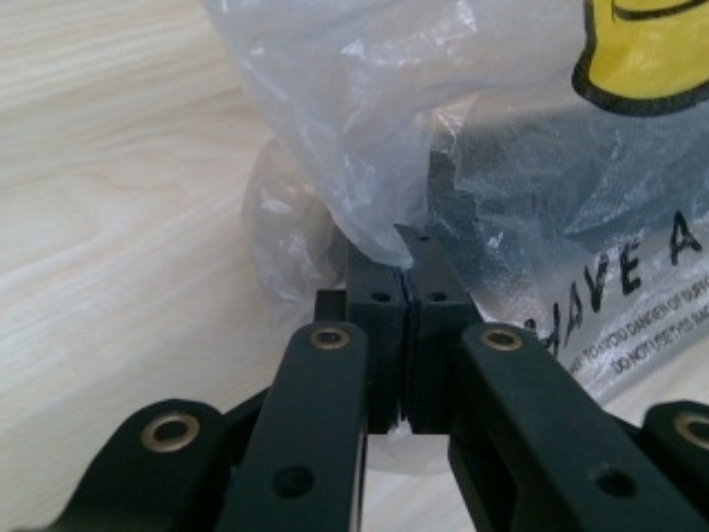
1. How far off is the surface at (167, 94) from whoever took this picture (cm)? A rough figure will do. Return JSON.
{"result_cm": 19}
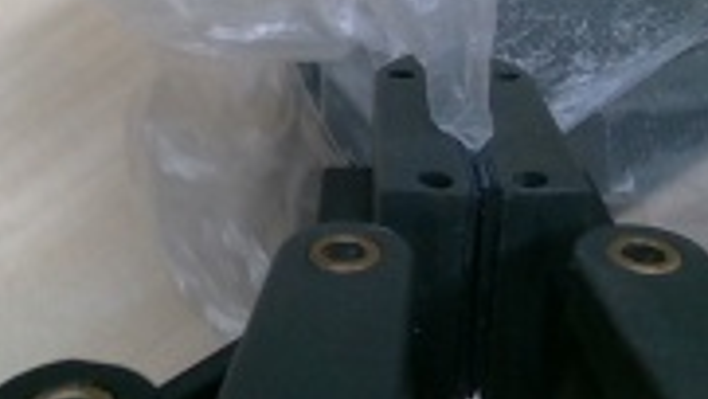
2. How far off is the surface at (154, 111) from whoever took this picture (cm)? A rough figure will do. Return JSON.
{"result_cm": 18}
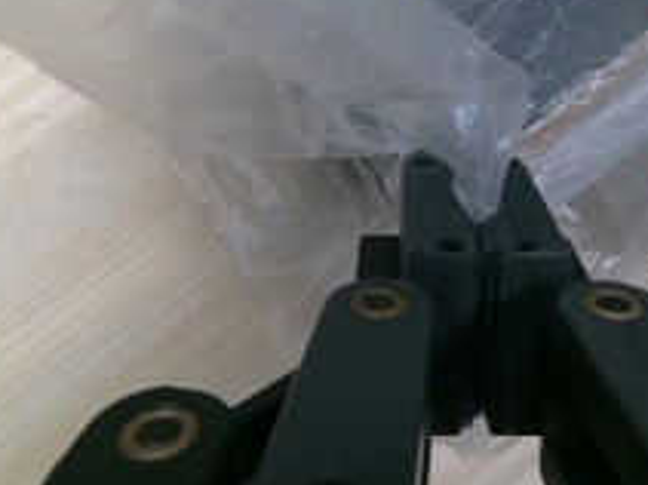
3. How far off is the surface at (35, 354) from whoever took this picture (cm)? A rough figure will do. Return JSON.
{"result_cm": 15}
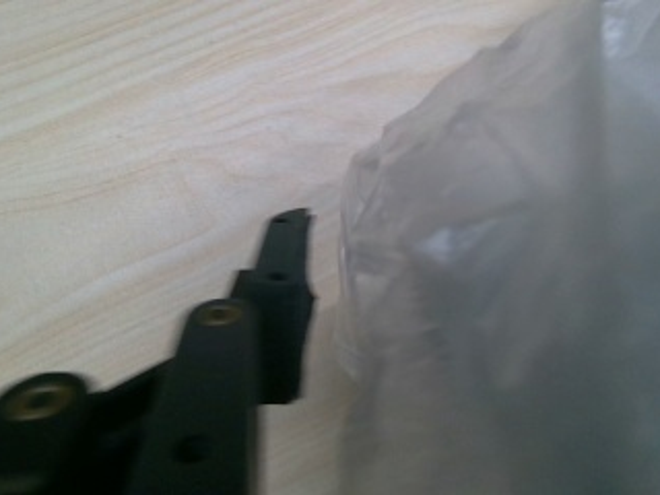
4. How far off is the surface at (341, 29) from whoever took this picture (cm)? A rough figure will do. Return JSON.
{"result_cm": 16}
